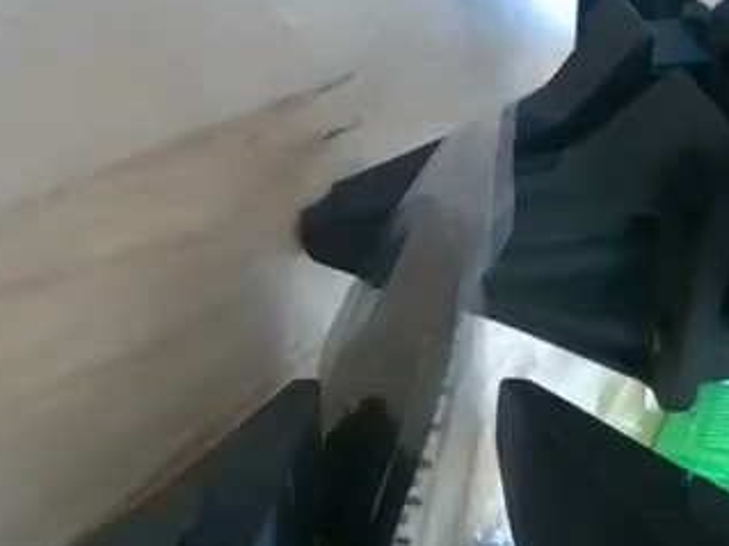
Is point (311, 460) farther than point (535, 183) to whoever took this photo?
No

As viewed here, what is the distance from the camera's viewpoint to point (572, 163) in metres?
0.14

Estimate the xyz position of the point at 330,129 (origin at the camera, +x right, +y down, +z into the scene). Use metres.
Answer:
(-0.007, -0.030, 0.152)

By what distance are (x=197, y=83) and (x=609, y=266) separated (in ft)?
0.28

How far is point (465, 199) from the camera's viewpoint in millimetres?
132

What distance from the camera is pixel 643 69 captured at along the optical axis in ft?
0.48

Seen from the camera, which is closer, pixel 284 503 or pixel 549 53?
pixel 284 503

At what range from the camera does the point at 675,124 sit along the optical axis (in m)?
0.12

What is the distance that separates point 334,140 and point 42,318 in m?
0.07

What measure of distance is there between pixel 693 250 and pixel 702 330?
16 mm

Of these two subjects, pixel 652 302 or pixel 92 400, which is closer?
pixel 92 400

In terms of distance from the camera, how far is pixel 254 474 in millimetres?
73

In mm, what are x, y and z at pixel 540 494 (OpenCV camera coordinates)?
(21, 26, 87)

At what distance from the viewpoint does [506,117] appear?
0.502ft

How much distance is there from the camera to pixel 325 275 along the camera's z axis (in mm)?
159

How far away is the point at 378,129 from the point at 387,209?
3.1 cm

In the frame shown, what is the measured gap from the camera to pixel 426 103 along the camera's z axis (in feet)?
0.60

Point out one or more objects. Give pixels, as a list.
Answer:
- clear packet [407,357]
